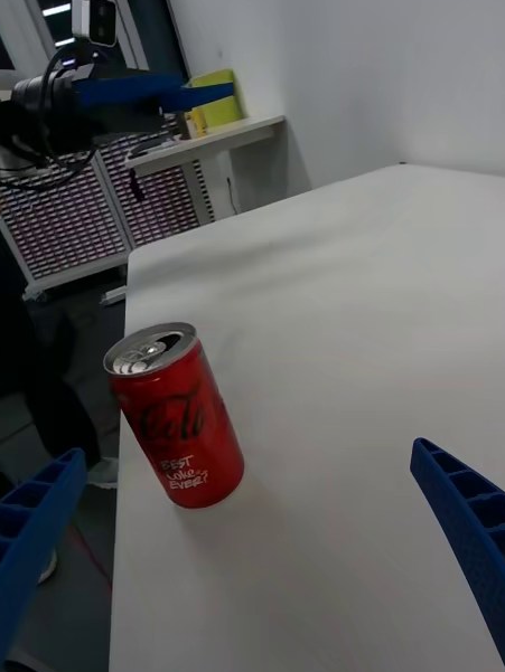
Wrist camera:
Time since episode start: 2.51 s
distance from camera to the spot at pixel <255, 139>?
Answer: 168.3 cm
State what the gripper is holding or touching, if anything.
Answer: The gripper's blue fingers are open and aren't holding or touching anything.
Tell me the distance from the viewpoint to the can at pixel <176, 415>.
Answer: 22.6 cm
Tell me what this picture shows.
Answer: The picture shows a red soda can on a white table, seen between the open blue fingers of a gripper, with another robot arm in the background.
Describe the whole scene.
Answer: A red Coke can stands near the left edge of a white table, with the two blue fingers of a gripper open on either side of the view. Another robot arm with a blue gripper reaches in at the upper left, in front of a shelf holding a yellow-green object. A person's leg and shoe can be seen on the dark floor beside the table.
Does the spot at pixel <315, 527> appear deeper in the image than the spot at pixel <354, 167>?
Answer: No
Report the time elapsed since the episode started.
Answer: The elapsed time is 2.51 s.
